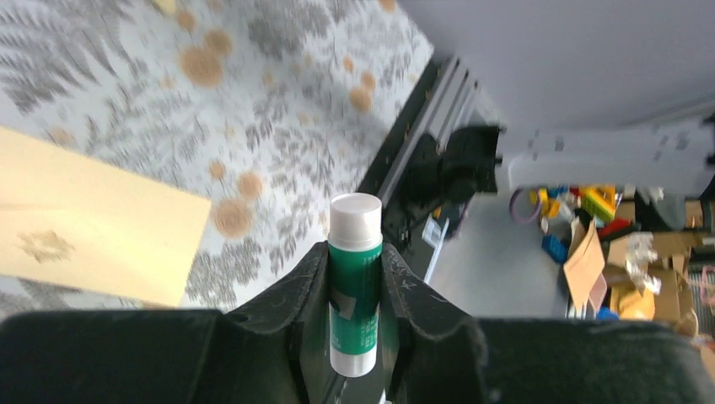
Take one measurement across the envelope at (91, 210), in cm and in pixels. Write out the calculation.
Physical span: about 10.8 cm
Edge pixels: (67, 285), (106, 164)
Span in the image = sqrt((106 - 67)^2 + (285 - 164)^2) = 127 px
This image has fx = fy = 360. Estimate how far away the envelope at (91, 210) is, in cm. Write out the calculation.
Depth = focal length * physical span / span in the image = 360 * 10.8 / 127 = 30.6 cm
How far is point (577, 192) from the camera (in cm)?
82.3
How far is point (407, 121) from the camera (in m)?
0.59
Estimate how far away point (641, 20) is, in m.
0.54
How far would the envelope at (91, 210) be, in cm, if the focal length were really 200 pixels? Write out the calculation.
Depth = focal length * physical span / span in the image = 200 * 10.8 / 127 = 17.0 cm
